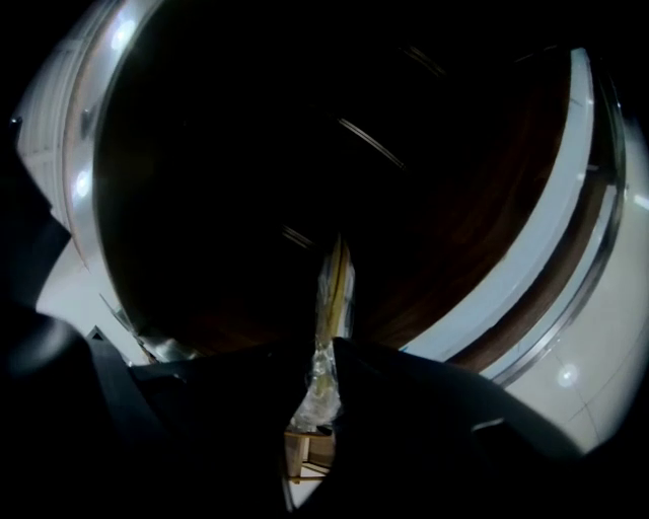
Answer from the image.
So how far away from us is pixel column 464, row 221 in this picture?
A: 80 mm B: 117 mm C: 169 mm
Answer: B
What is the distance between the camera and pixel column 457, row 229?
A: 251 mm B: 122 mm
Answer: B
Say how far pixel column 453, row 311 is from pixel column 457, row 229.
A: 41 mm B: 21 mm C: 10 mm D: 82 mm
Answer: D
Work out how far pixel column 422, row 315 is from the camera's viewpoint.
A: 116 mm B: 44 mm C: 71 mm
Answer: A
